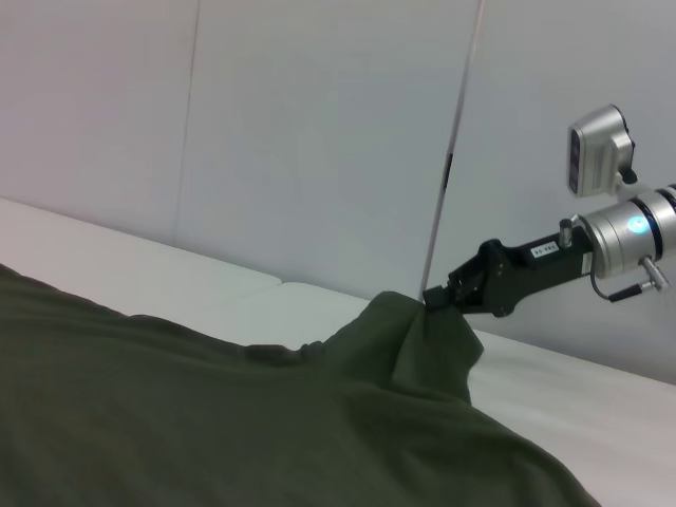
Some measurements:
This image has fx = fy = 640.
Operator: From where the camera is, is point (504, 134) the more distant one compared to point (438, 337)?
Robot: yes
Operator: Looking at this photo, what's the depth of point (633, 371)? Roughly is fine. Write numbers in words.
Robot: seven hundred thirty-nine millimetres
Operator: Guess how far point (337, 148) is from the lens. Roughly is fine. Write numbers in words.
Robot: eight hundred forty millimetres
Operator: Tell me the distance from the viewpoint to point (225, 318). Roughly is fine. Write numbers in words.
Robot: six hundred seventy-four millimetres
